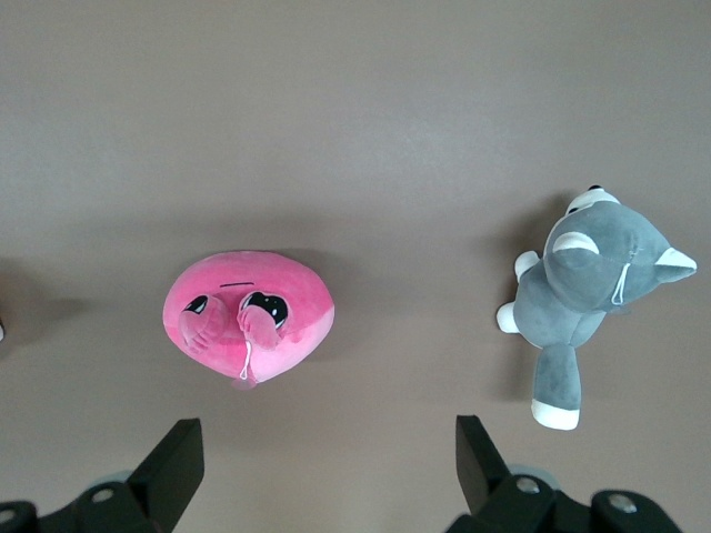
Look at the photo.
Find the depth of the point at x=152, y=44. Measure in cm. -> 50.5 cm.
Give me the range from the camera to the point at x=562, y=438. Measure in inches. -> 24.2 in.
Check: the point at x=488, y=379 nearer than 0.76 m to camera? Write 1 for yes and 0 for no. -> 1
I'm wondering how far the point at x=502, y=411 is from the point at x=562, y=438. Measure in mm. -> 100 mm.
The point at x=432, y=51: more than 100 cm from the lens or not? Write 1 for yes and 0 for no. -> 0
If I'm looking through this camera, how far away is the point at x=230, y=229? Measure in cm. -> 54.9 cm.
